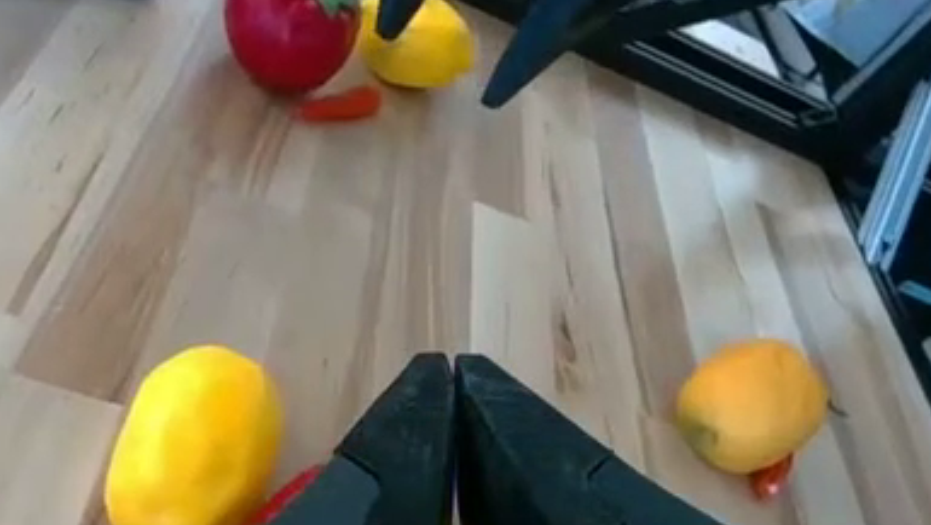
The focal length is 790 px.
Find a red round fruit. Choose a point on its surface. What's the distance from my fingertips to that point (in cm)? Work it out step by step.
Where the fingertips would meet: pixel (459, 395), depth ≈ 11.0 cm
Red round fruit: pixel (293, 18), depth ≈ 36.6 cm
Ahead = object depth − fingertip depth = 36.6 − 11.0 = 25.6 cm
Right of the fingertips ≈ -5.4 cm
Down from the fingertips ≈ -13.1 cm
Distance = √(ahead² + right² + down²) = √(25.6² + (-5.4)² + (-13.1)²) = 29.3 cm
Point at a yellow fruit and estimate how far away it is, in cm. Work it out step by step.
Pixel: (192, 468)
Edge pixels: (124, 428), (268, 477)
Size in the image = √((268 − 124)² + (477 − 428)²) = 152 px
True size ≈ 4.4 cm
Distance = focal length × true size / size in the image = 790 × 4.4 / 152 = 22.9 cm
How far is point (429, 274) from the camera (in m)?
0.369
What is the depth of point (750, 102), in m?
0.604
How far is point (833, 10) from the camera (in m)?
3.001
